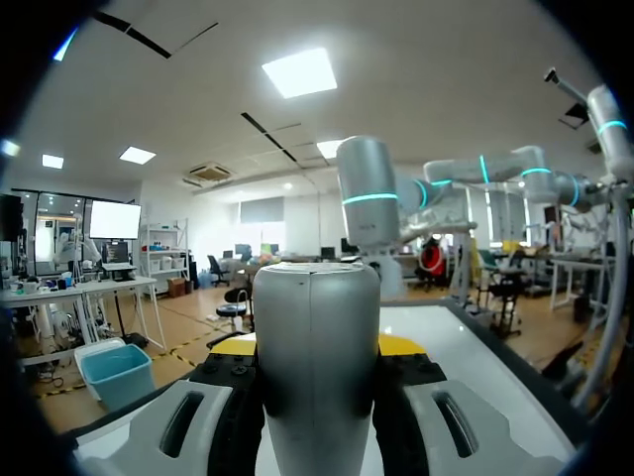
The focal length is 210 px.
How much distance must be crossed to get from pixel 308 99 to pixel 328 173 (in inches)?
88.60

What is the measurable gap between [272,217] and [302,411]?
5.400 m

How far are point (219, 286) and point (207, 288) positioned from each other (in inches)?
14.31

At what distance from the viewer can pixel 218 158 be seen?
3.157 m

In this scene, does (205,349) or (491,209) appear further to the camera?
(491,209)

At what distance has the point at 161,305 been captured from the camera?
279.0cm

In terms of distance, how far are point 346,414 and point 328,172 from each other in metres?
4.371

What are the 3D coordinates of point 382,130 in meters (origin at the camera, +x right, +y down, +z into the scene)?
(0.881, -1.661, 2.623)

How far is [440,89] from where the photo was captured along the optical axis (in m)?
1.539

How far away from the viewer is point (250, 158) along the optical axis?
338.2 centimetres

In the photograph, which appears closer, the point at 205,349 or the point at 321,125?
the point at 205,349

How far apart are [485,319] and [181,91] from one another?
3.976 meters

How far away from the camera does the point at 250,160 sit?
3474 millimetres

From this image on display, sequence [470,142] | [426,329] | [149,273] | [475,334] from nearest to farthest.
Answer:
[475,334]
[426,329]
[470,142]
[149,273]

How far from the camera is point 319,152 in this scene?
3.412m

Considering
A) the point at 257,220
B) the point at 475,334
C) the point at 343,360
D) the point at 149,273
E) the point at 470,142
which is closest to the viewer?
the point at 343,360

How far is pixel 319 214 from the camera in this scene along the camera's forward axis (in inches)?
199.09

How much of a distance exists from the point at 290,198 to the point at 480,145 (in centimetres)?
443.7

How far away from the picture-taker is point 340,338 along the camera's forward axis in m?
0.069

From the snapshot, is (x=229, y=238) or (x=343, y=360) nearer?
(x=343, y=360)

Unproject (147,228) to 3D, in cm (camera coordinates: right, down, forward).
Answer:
(-350.6, -33.5, 312.3)

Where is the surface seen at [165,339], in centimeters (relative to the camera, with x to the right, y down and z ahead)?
(-174.7, 105.7, 169.2)

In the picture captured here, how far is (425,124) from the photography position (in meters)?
2.314
